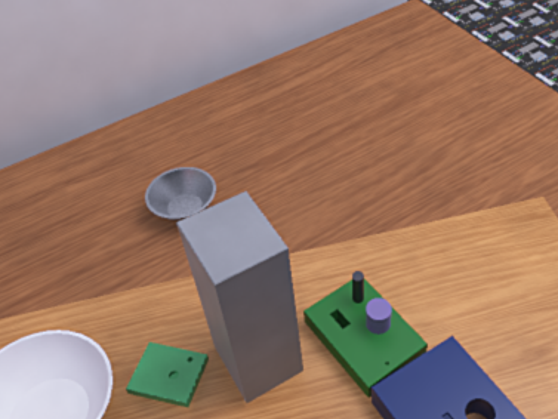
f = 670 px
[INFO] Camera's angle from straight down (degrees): 42 deg
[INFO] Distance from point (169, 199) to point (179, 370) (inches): 9 inches
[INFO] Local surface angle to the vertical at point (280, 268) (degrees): 0 deg
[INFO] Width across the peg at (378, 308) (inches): 1 inch
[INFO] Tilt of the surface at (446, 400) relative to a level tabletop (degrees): 0 deg
